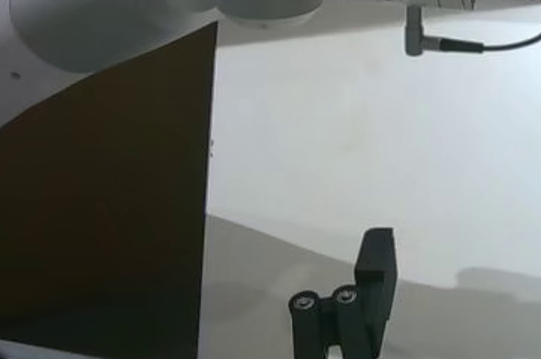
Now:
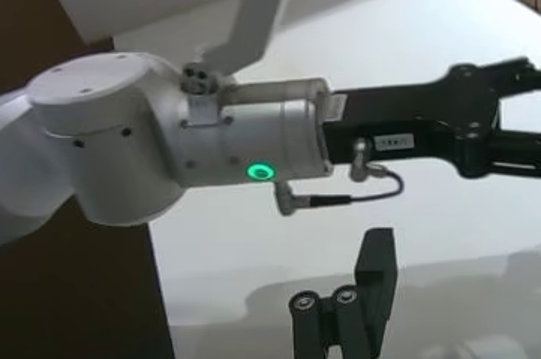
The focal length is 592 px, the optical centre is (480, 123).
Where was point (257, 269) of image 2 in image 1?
[289, 229]
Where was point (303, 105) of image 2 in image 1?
moved
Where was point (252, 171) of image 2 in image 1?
moved
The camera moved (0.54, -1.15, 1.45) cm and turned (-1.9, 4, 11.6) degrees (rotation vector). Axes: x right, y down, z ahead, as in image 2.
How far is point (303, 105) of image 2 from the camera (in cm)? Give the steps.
Match in image 1: it moved, so can't triangulate
Estimated depth ~ 32.0 cm
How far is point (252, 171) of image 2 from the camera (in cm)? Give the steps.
Match in image 1: it moved, so can't triangulate
Estimated depth ~ 32.9 cm
